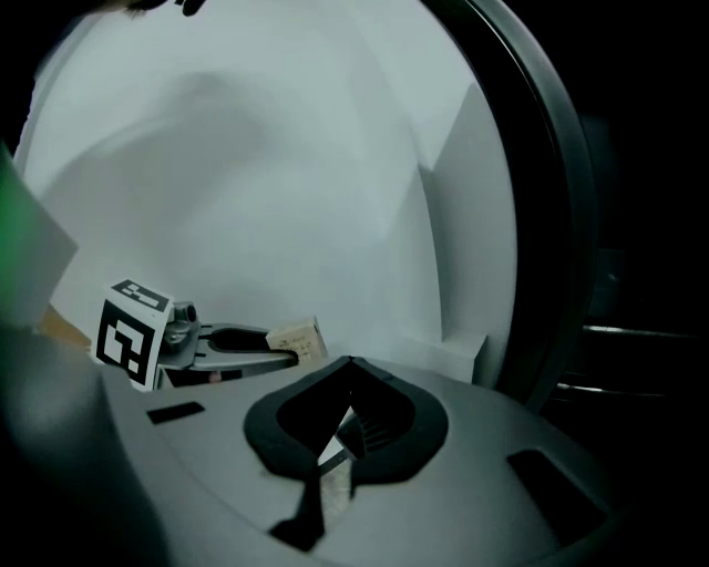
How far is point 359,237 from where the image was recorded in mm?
431

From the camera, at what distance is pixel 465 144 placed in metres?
0.272

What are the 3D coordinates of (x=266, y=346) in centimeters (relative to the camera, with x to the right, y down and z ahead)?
(-10.7, 8.1, 18.0)

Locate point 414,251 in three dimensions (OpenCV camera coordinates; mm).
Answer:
(152, -69, 411)

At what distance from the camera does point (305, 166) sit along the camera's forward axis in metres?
0.326

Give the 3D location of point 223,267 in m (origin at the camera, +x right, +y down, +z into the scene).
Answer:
(-0.238, -0.020, 0.255)

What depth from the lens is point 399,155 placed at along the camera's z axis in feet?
1.110

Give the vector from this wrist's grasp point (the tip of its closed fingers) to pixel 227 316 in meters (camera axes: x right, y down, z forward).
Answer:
(-0.233, 0.017, 0.159)

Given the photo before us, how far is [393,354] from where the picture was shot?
54.7 centimetres

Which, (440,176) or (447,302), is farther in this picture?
(447,302)

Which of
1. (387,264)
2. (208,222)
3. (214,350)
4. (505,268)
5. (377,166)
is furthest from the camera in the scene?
(387,264)

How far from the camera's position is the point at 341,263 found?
40.7cm

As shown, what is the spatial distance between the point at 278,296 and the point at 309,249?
119 mm

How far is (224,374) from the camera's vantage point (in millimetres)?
112

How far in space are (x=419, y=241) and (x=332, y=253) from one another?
21.2 centimetres

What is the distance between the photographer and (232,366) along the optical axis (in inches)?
4.54

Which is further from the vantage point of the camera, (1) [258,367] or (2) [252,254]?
(2) [252,254]

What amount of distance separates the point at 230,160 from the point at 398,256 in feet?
1.474

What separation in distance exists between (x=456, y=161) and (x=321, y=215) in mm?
341

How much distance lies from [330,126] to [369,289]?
458 millimetres

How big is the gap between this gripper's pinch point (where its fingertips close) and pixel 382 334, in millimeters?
428

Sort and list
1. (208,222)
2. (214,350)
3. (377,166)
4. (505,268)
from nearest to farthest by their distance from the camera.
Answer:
(214,350) → (208,222) → (505,268) → (377,166)

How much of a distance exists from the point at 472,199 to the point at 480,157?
0.317 feet

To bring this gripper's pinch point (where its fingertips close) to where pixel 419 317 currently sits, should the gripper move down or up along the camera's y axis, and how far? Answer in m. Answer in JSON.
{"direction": "down", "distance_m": 0.061}

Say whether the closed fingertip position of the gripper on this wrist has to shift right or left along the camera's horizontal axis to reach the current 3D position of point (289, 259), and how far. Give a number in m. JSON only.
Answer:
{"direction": "left", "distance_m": 0.129}

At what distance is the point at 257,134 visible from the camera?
0.828ft

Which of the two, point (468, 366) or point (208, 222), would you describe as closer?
point (208, 222)
